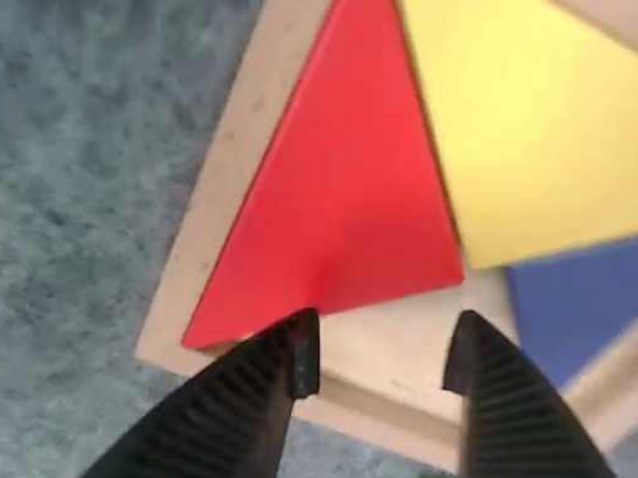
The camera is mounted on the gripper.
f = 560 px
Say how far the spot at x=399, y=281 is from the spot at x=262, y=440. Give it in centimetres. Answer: 5.2 cm
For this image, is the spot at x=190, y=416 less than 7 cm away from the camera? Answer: no
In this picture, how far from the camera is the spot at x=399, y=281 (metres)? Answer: 0.129 m
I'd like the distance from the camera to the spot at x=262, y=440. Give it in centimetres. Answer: 9.3 cm
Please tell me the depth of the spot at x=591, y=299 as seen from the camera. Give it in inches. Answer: 4.9 in
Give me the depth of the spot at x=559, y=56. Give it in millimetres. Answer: 96 mm
